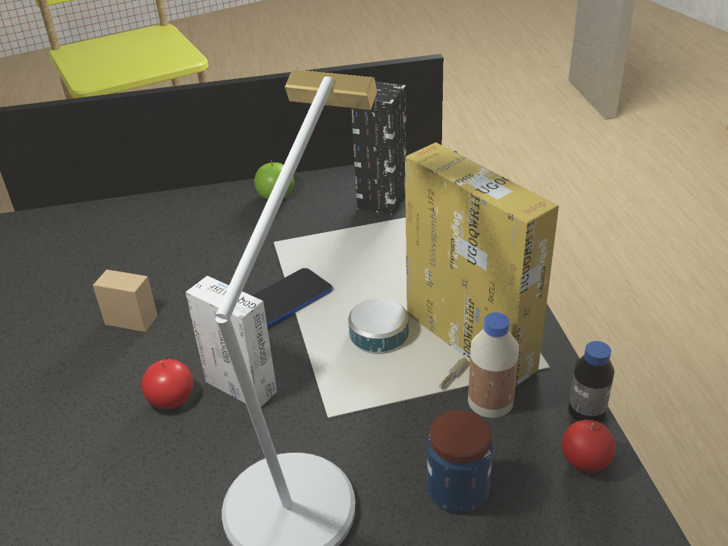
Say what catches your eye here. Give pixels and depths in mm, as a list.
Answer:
- phone [292,294]: 1235 mm
- plug [454,371]: 1088 mm

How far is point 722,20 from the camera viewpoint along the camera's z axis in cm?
379.3

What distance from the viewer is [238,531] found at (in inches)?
35.41

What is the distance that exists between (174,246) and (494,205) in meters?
0.631

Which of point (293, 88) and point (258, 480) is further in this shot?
point (258, 480)

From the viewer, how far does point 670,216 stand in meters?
2.630

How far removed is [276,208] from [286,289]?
0.513m

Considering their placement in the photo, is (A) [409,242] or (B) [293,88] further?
(A) [409,242]

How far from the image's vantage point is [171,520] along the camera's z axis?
0.935 m

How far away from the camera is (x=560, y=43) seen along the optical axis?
3.762 metres

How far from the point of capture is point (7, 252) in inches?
53.99

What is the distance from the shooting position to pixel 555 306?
2.303 m

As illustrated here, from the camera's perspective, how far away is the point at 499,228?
3.120ft

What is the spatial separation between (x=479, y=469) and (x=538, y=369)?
253 millimetres

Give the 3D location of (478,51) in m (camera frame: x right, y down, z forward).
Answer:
(0.525, -1.010, 3.726)

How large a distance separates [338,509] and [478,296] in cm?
31.8

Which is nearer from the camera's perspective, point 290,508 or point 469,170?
point 290,508

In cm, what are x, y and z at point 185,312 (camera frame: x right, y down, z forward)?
(-26.9, 6.0, 122.7)
